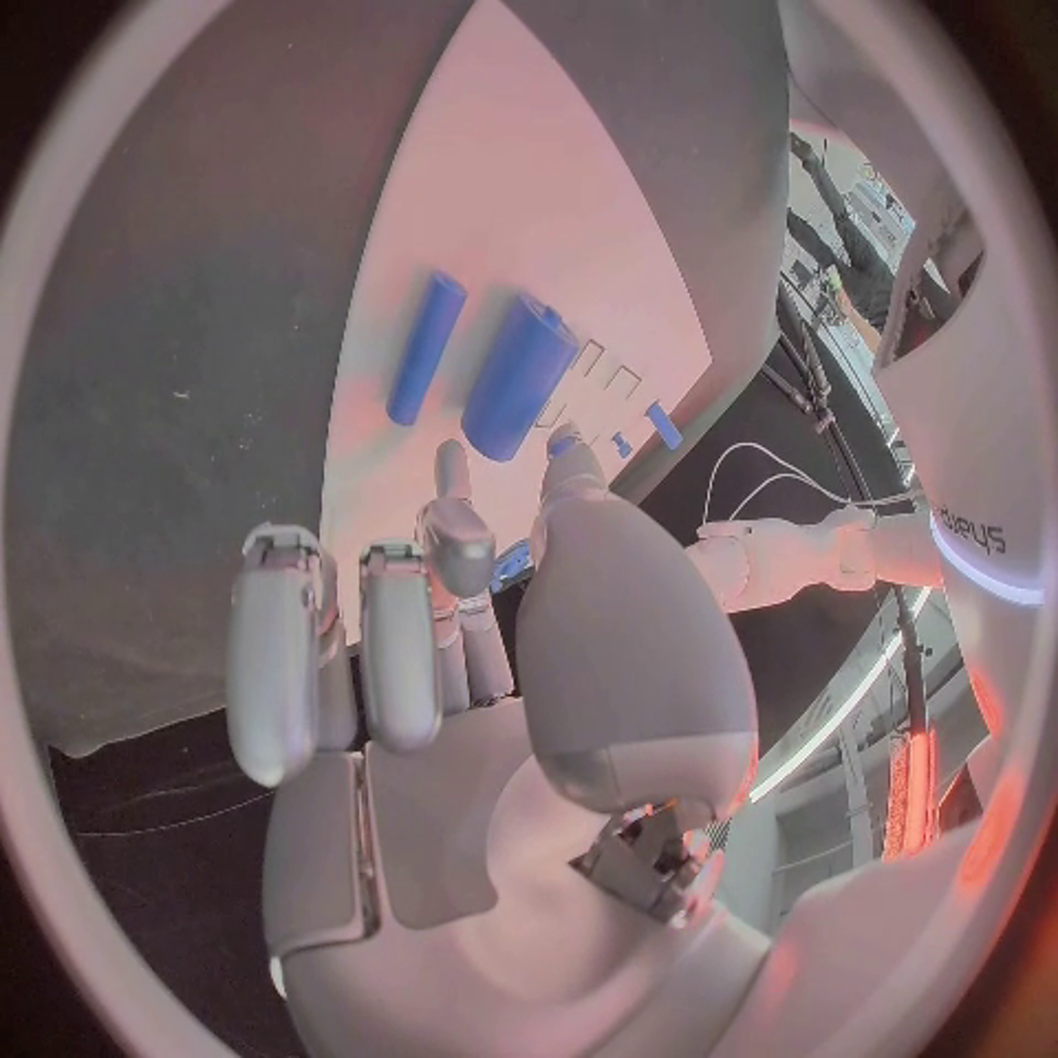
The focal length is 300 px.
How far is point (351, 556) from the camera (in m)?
0.180
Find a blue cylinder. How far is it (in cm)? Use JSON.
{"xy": [530, 353], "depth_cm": 10.9}
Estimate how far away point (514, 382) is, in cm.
11.6
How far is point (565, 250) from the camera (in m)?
0.108
